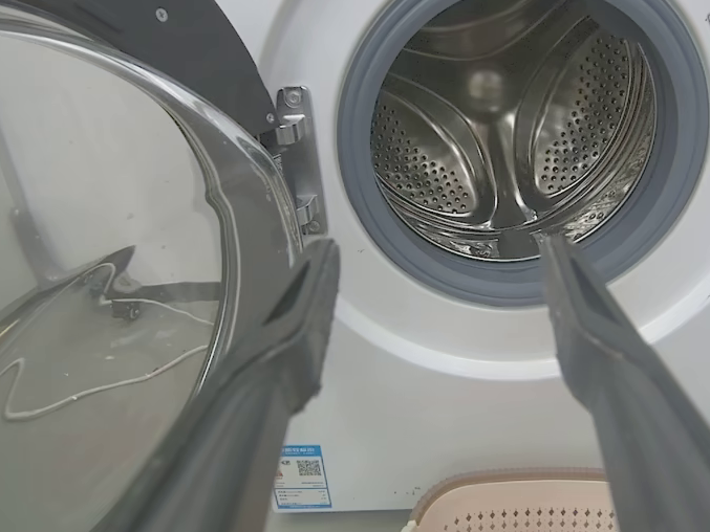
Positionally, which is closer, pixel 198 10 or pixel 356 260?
pixel 198 10

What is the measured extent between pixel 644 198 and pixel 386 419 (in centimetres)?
36.9

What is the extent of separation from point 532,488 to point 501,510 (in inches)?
1.70

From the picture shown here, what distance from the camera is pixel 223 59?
36.6 centimetres

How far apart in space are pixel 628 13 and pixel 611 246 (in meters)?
0.223

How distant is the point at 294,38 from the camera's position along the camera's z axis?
443 mm

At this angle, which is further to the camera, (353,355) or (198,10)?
(353,355)

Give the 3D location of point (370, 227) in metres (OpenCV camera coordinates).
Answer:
(0.016, -0.038, 0.516)

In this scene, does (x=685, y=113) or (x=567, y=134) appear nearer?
(x=685, y=113)

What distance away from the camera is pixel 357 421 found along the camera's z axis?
609mm

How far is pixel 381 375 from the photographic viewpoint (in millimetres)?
573

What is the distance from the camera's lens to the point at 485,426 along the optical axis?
586mm

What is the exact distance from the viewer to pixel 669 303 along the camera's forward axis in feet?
1.623

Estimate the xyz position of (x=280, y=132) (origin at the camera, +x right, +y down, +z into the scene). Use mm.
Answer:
(-62, -113, 446)

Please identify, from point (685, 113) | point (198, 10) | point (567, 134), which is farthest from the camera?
point (567, 134)

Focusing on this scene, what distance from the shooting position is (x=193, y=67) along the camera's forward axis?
34.5 cm

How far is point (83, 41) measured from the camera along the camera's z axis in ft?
0.907

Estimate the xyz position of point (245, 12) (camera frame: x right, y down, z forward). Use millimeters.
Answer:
(-88, -205, 421)

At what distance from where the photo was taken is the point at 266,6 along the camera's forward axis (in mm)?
417

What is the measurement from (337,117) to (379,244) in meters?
0.131

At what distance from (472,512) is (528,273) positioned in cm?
26.5

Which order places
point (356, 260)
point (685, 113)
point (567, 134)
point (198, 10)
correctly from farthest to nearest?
point (567, 134)
point (356, 260)
point (685, 113)
point (198, 10)

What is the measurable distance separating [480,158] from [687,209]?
1.356 ft
